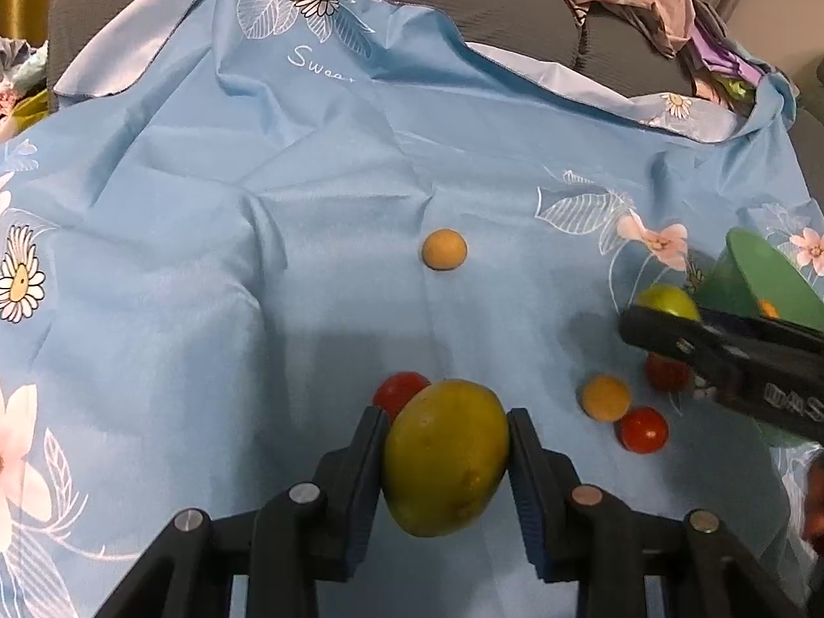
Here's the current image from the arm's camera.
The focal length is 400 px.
What gripper opening do I need for the yellow-green fruit at pixel x=444, y=464? Answer: 0.032 m
From the camera's point of view, is the green bowl at pixel x=753, y=272 or the yellow-green fruit at pixel x=444, y=464 farther away? Answer: the green bowl
